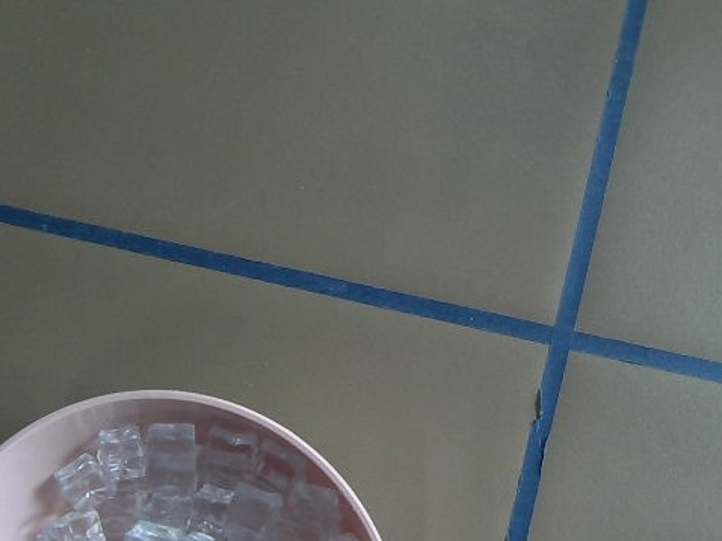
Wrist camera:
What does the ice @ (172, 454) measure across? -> 2 cm
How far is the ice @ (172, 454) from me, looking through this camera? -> 33 cm
